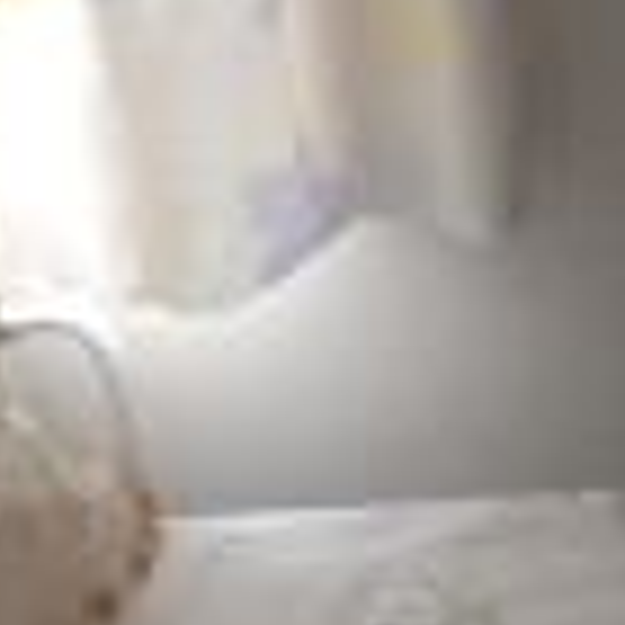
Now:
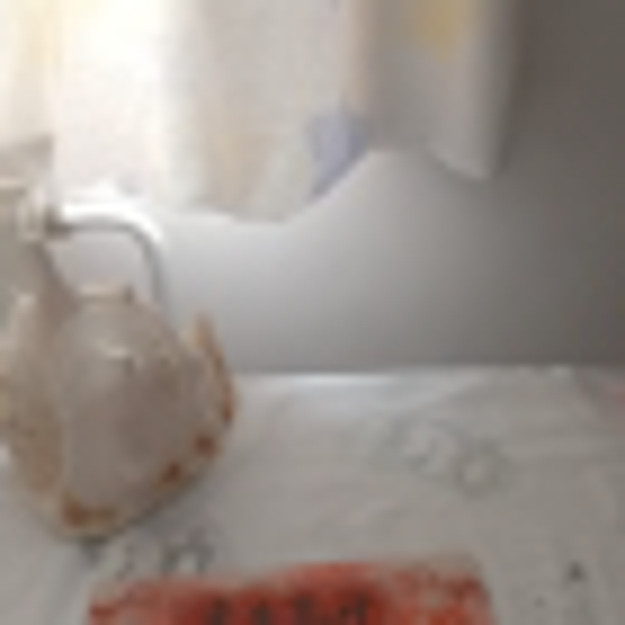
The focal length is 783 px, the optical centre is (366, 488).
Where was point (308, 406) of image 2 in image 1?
[248, 554]
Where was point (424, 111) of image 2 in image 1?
[413, 165]
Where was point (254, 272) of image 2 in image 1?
[239, 381]
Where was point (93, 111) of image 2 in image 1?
[13, 194]
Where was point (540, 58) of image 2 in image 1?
[559, 87]
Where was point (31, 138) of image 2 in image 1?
out of view
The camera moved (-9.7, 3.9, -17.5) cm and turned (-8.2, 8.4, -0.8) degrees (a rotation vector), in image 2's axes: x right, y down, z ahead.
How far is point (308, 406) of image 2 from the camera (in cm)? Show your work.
In image 1: (248, 554)
Lens distortion: small
Corrected for the turn = (248, 554) rotated by (8.2, -8.4, 0.8) degrees = (127, 439)
Disparity in x = 127 - 308 = -181 px
Pixels from centre = 127 - 366 = -239 px
Depth = (focal length * move right - pixels from centre * move ahead) / disparity = (783 * (-9.7) - (-239) * (-17.5)) / (-181) = (-7595.1 - 4182.5) / (-181) = -11777.6 / (-181) = 65.1 cm
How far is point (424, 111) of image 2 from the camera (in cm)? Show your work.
In image 1: (413, 165)
Lens distortion: too large to triangulate
Depth: about 70.4 cm
